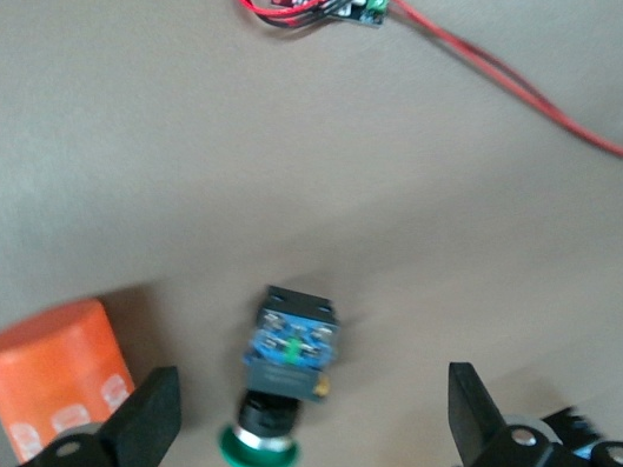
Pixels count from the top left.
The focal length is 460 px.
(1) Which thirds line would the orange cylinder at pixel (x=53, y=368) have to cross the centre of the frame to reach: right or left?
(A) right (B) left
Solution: (A) right
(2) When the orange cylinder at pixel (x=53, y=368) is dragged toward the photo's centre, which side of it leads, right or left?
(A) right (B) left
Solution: (A) right
